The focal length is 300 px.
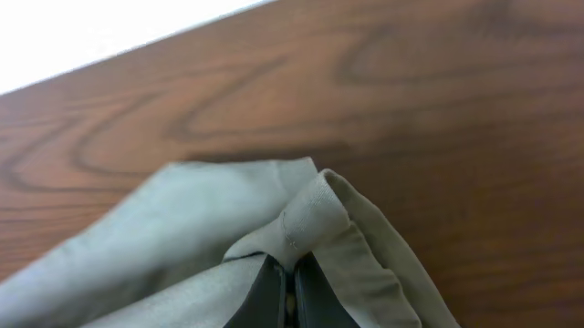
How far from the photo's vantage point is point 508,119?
0.532 ft

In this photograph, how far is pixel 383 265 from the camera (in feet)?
0.506

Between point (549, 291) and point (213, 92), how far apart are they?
9.31 inches

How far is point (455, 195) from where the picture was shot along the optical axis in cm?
15.8

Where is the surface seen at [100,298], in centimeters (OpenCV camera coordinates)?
(-13.4, 9.7, 20.8)

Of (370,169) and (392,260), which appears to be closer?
(392,260)

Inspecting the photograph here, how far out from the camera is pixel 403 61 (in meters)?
0.194

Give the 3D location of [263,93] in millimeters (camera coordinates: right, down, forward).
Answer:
(-19, -52, 221)

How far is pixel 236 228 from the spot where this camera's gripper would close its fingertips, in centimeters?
10.3

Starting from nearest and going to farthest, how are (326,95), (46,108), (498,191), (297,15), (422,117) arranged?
(498,191) → (422,117) → (326,95) → (297,15) → (46,108)

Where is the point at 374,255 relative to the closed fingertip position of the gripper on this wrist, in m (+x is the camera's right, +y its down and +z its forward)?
(0.046, 0.015, 0.062)

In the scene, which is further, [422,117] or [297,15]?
[297,15]

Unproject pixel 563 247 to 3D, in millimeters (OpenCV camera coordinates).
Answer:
(127, 39, 136)

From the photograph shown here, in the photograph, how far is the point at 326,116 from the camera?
0.650 ft

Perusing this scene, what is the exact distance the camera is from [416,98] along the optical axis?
0.183 meters

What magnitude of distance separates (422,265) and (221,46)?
0.222 meters

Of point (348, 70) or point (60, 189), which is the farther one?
point (60, 189)

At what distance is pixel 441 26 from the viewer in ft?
0.637

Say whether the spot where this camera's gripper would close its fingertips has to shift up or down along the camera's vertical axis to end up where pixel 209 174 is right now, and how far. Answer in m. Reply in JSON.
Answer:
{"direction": "up", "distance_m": 0.027}

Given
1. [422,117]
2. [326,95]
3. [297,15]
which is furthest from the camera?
[297,15]

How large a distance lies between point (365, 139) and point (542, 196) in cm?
9.3

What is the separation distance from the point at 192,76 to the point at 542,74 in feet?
0.794

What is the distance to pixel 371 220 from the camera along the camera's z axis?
0.162m

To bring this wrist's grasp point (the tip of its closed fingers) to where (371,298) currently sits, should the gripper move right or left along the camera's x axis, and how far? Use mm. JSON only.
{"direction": "right", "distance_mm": 42}

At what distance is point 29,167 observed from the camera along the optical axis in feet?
0.908

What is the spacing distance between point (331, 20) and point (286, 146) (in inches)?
4.18
